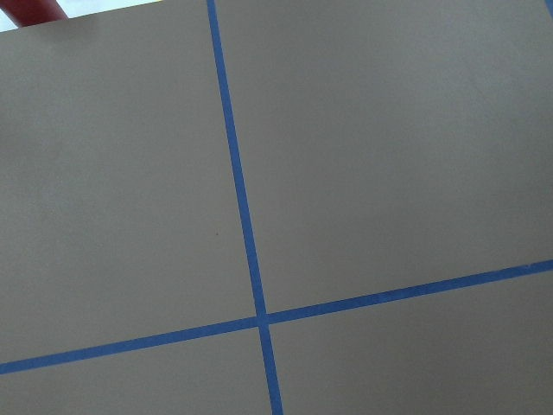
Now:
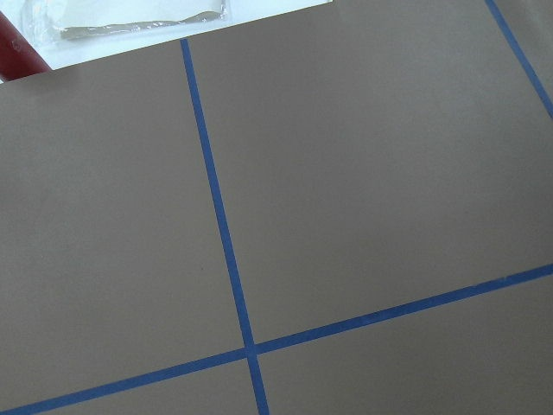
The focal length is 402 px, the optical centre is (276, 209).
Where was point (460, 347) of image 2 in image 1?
[477, 332]
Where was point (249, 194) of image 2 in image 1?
[269, 160]
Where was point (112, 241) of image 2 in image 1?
[126, 200]
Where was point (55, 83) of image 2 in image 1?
[72, 32]
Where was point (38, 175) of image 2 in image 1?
[52, 127]
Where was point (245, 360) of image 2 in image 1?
[256, 328]
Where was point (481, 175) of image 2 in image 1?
[513, 157]
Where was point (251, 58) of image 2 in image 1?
[279, 18]
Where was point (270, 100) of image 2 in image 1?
[297, 64]
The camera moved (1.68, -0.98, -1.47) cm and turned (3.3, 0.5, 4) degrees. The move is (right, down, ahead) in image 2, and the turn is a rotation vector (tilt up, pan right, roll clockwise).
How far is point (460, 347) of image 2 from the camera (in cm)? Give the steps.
Match in image 1: (477, 332)
Lens distortion: small
Without the rotation = (477, 332) rotated by (-3.3, -0.5, -4) degrees = (485, 343)
Parallax in x = 485 − 460 = 25 px
Pixels from centre = 485 − 276 = 209 px
Depth = (focal length × move right − pixels from centre × move ahead) / parallax = (402 × 1.68 − 209 × (-1.47)) / 25 = (675.36 − (-307.23)) / 25 = 982.59 / 25 = 39.3 cm
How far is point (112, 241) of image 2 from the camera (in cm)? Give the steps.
Match in image 1: (126, 200)
Lens distortion: small
Without the rotation = (126, 200) rotated by (-3.3, -0.5, -4) degrees = (122, 234)
Parallax in x = 122 − 112 = 10 px
Pixels from centre = 122 − 276 = -154 px
Depth = (focal length × move right − pixels from centre × move ahead) / parallax = (402 × 1.68 − (-154) × (-1.47)) / 10 = (675.36 − 226.38) / 10 = 448.98 / 10 = 44.9 cm
